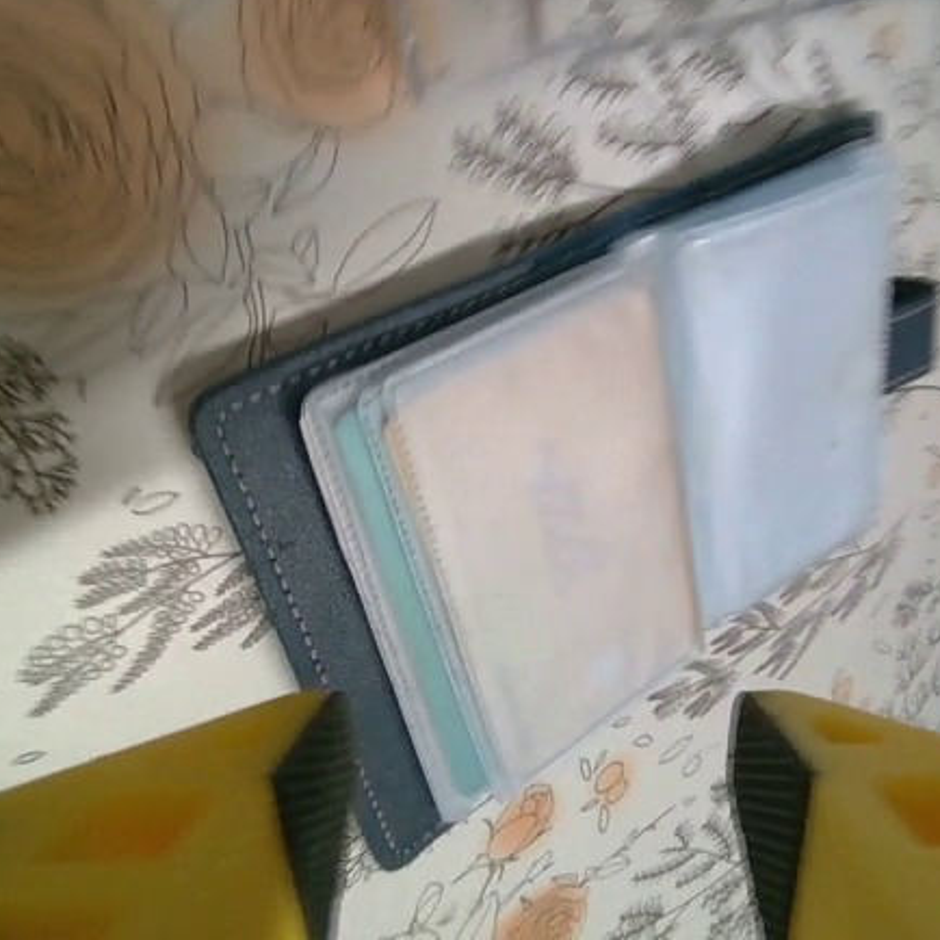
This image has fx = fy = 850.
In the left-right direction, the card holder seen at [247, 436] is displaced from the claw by 4.0cm to the left.
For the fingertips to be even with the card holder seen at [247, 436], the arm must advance 3.4cm.
